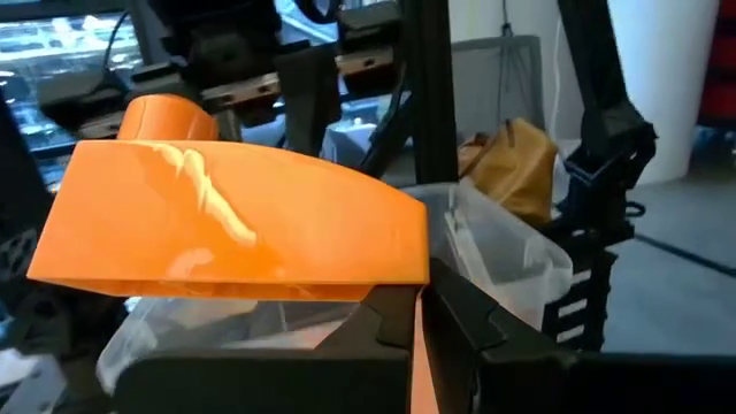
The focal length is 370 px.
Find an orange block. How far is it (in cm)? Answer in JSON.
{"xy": [200, 219], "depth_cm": 9.1}
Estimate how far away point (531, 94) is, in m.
1.24
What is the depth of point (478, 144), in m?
1.24
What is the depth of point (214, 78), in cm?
19.7
